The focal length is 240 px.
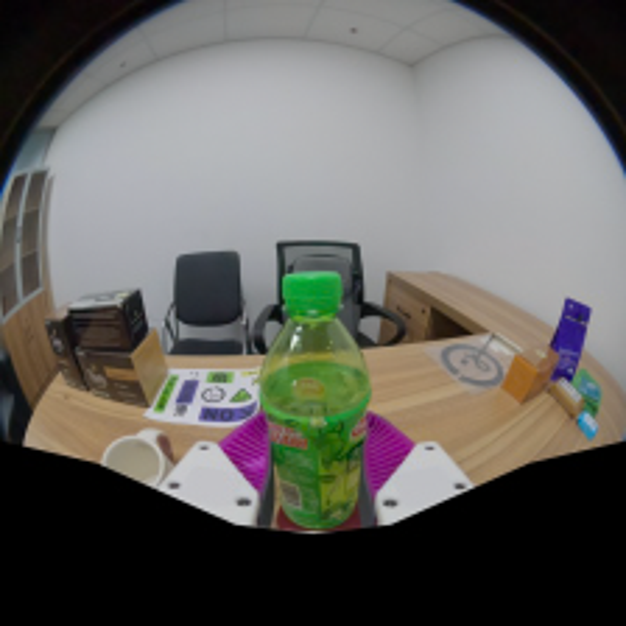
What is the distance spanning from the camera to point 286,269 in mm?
1134

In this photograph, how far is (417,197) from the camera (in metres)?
1.496

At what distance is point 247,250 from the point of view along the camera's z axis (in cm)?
143.8

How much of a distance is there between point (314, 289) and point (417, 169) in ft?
5.991

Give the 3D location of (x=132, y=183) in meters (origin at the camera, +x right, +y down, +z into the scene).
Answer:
(-1.212, -0.857, 1.089)

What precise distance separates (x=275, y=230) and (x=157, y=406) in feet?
4.269

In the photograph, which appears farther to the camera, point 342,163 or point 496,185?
point 342,163

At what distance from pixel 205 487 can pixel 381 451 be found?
7.5 cm

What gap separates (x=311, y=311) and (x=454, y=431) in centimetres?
31.5

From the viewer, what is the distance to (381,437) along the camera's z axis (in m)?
0.104

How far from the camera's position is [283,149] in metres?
1.245

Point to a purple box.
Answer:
[571, 336]

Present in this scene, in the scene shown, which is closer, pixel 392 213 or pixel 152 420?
pixel 152 420

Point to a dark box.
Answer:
(99, 336)

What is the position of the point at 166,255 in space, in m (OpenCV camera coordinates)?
(-0.955, -0.360, 1.335)

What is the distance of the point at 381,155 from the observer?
1.350 meters

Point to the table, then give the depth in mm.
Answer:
(462, 415), 302 mm

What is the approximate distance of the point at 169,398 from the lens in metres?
0.319

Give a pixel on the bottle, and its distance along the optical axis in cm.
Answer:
[317,415], 9.0 cm

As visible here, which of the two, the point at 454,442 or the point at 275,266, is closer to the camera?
the point at 454,442

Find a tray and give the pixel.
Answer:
[202,395]

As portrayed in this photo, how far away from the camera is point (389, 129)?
1.281 meters
